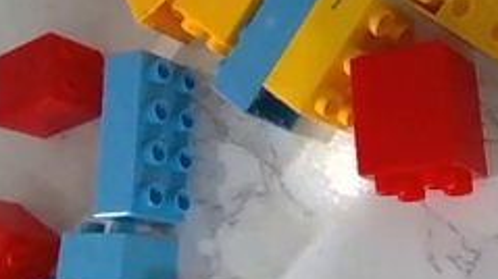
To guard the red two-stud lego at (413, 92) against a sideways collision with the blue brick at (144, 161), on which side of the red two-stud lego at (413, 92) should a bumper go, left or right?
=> Left.
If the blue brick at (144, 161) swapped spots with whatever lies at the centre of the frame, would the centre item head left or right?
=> Left.
